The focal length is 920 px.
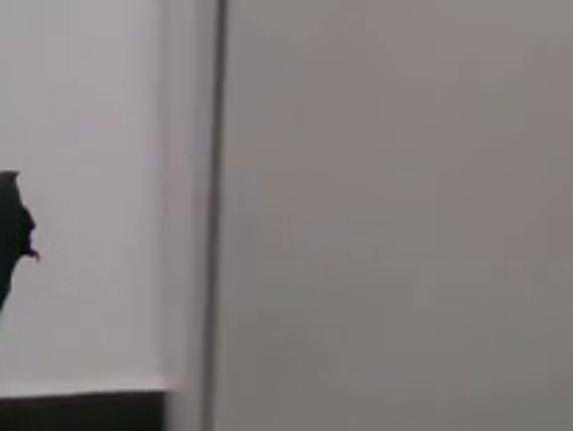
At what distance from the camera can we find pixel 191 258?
386 millimetres

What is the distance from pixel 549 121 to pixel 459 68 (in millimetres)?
51

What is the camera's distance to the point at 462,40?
0.353 metres

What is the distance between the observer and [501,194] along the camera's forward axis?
399mm

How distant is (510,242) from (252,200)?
0.409ft

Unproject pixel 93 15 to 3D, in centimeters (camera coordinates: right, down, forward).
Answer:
(-11.8, -12.2, 55.9)

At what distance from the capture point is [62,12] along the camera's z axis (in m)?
0.556

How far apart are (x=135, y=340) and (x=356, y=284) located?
12.73 inches

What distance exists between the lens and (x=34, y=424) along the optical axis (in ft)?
2.285

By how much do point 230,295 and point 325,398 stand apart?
0.086m

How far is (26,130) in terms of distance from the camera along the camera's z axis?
1.935ft

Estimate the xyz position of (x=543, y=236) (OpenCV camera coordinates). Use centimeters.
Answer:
(11.8, 1.0, 41.7)

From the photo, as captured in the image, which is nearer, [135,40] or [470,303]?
[470,303]

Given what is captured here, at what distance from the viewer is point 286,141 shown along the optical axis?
361 mm

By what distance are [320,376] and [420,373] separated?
53 millimetres

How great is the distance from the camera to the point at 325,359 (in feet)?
1.420

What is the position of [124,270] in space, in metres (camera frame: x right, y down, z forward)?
(-0.118, 0.040, 0.658)

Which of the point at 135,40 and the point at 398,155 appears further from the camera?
the point at 135,40

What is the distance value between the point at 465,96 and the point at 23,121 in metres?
0.326

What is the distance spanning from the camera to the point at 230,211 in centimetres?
37.4
